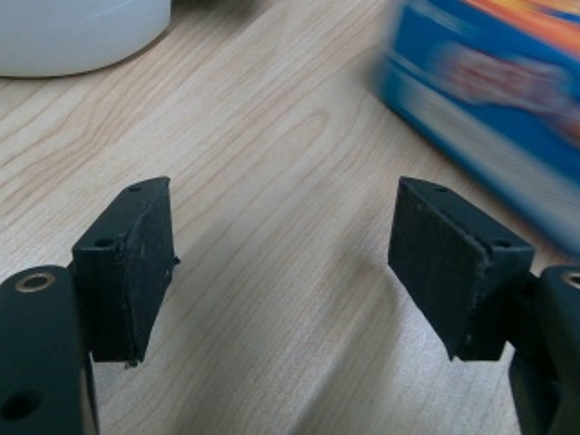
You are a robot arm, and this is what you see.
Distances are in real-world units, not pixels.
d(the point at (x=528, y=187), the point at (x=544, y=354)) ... 66 millimetres.
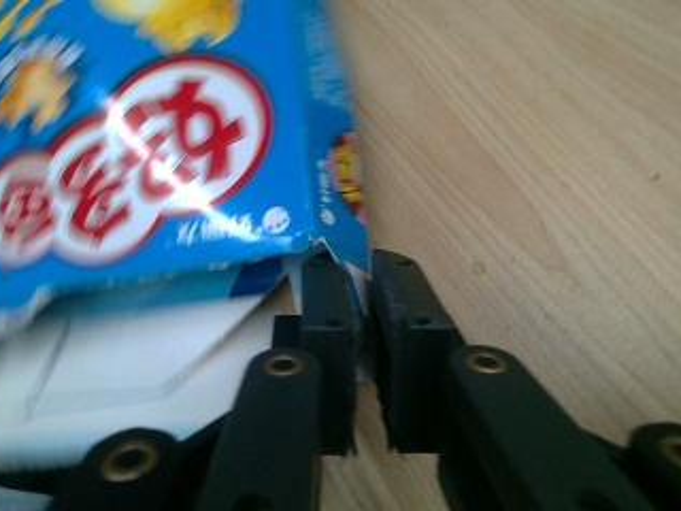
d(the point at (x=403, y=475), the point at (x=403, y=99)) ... 108 millimetres.
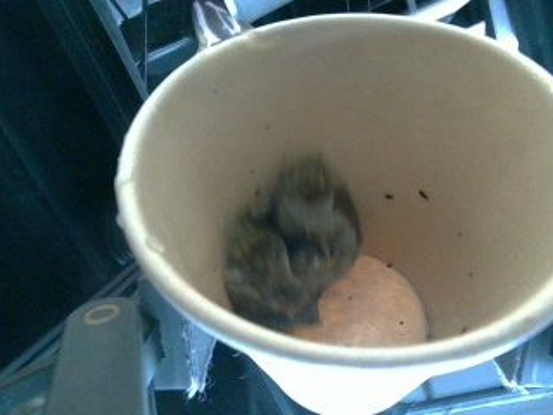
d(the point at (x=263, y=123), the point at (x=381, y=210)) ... 57 millimetres.
